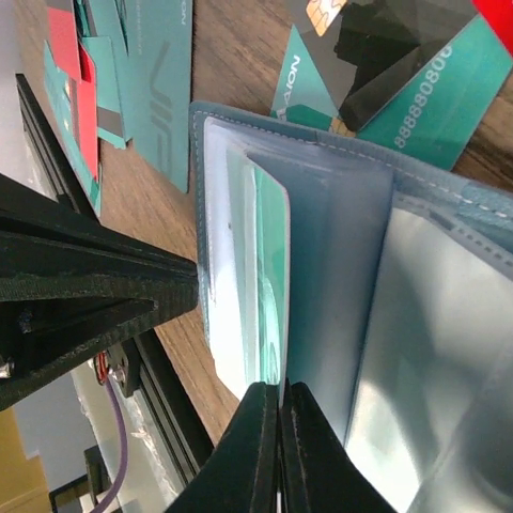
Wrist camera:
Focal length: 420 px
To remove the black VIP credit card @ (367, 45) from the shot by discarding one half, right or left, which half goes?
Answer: right
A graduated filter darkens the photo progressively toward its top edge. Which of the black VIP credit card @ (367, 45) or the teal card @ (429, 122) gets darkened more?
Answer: the black VIP credit card
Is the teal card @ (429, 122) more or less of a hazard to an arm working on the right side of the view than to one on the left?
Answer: more
